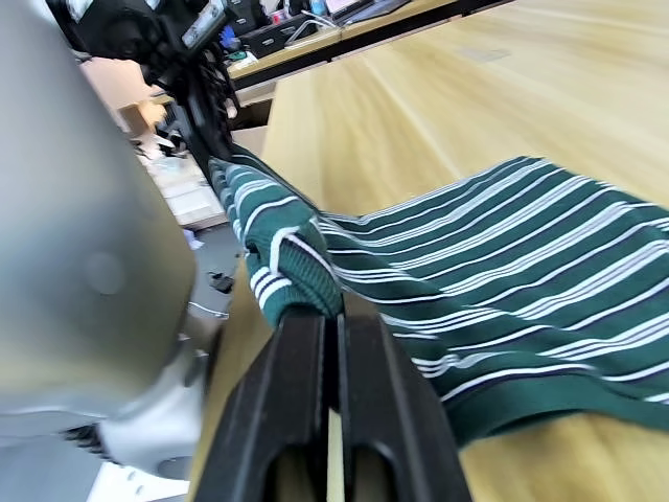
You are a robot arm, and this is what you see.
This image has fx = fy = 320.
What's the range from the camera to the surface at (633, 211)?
The surface at (633, 211) sits about 0.207 m away.
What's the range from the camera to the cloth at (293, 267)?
The cloth at (293, 267) sits about 0.087 m away.
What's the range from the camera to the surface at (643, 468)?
The surface at (643, 468) sits about 0.130 m away.
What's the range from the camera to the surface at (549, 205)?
The surface at (549, 205) sits about 0.234 m away.
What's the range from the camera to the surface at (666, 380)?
The surface at (666, 380) sits about 0.143 m away.
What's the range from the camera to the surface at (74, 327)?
The surface at (74, 327) sits about 0.155 m away.
